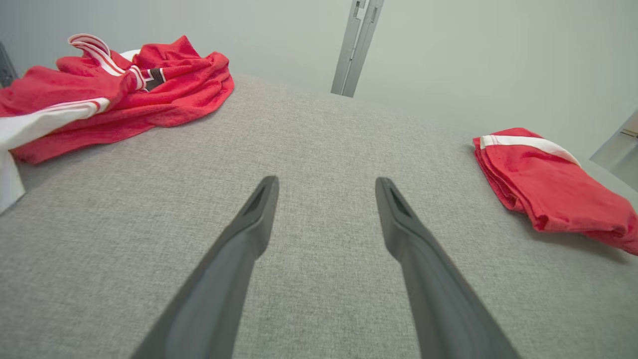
What's the depth to point column 193, row 222 in meters? Answer in a sentence. In this image, the depth of point column 193, row 222 is roughly 0.178 m.
Length of the straight line joining point column 193, row 222 and point column 202, row 140 in meters? Answer in a sentence. A string stretched from point column 193, row 222 to point column 202, row 140 would measure 0.098 m.
What depth does the camera see point column 520, row 236 at in meters? Answer in a sentence. Along the camera's viewing axis, point column 520, row 236 is 0.236 m out.
Along the viewing direction, how far away is point column 428, row 210 in meters? Answer in a sentence. From where the picture was taken, point column 428, row 210 is about 0.236 m away.
How far away from the viewer does point column 364, row 253 sit in meters? Answer in a sentence. Seen from the camera, point column 364, row 253 lies at a depth of 0.189 m.
